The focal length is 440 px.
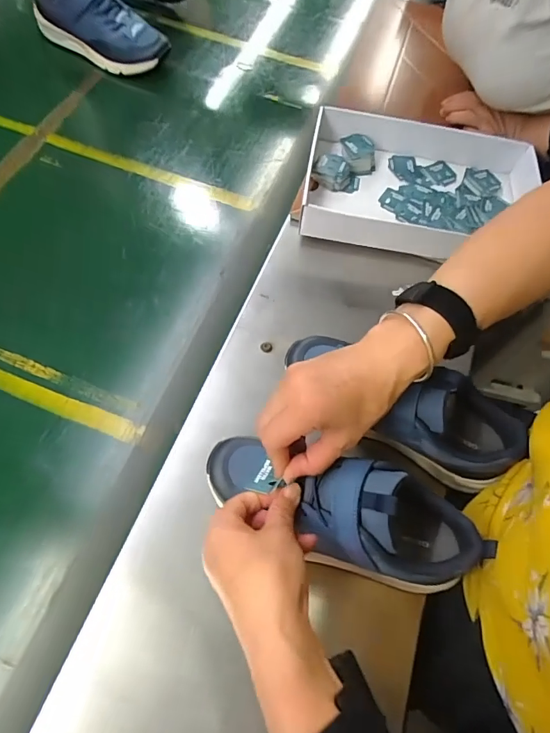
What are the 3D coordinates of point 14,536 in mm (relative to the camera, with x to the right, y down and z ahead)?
(-240, 157, 413)

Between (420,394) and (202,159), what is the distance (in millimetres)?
496

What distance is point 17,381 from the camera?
1.575 feet

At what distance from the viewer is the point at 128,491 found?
1.425 ft

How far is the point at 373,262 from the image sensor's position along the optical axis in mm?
565

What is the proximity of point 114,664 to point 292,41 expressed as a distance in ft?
3.248

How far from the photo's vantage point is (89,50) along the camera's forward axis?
709 millimetres

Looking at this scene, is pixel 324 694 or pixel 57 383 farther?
pixel 57 383

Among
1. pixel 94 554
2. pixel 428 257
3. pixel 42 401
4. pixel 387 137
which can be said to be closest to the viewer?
pixel 94 554

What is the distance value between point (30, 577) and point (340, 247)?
1.566 ft

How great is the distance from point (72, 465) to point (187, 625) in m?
0.189

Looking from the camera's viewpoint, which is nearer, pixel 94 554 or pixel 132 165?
pixel 94 554

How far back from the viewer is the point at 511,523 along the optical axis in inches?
11.82

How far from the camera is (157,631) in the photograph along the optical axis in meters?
0.361

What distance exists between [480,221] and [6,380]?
0.593 meters

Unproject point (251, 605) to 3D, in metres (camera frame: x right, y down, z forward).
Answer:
(-0.014, 0.140, 0.261)

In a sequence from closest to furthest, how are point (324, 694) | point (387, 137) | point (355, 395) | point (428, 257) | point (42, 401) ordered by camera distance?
point (324, 694), point (355, 395), point (42, 401), point (428, 257), point (387, 137)

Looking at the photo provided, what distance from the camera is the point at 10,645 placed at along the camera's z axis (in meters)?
0.376

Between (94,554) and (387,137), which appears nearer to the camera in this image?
(94,554)

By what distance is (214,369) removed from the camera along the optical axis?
465 millimetres

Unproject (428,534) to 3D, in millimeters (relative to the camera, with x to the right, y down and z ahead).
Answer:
(129, 141, 370)

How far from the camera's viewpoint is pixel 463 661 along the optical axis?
0.353 meters

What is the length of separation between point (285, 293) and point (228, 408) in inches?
6.22
